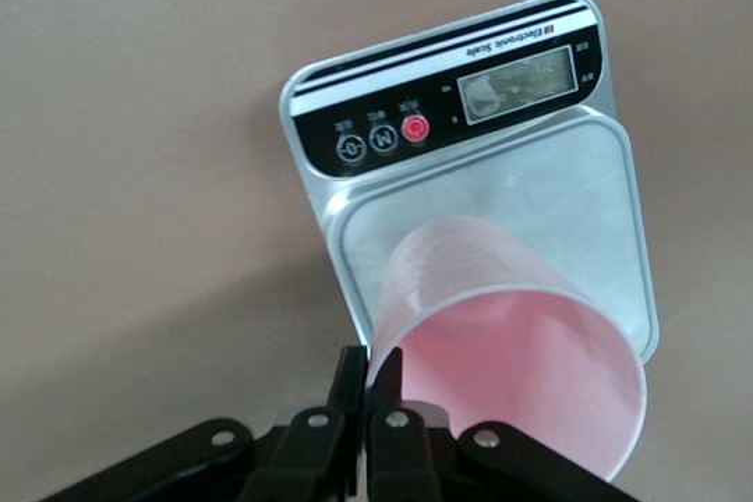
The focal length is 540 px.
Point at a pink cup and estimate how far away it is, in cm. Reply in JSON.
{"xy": [504, 343], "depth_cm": 22.0}
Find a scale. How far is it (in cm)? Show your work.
Pixel: (481, 115)
Opposite edges: (324, 238), (633, 169)
Span in pixels = sqrt((633 - 324)^2 + (238 - 169)^2) = 317 px
Real span ≈ 15.2 cm
Distance = focal length * real span / span in pixels = 540 * 15.2 / 317 = 25.9 cm
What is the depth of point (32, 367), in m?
0.250
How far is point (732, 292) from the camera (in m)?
0.337
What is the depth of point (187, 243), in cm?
25.0
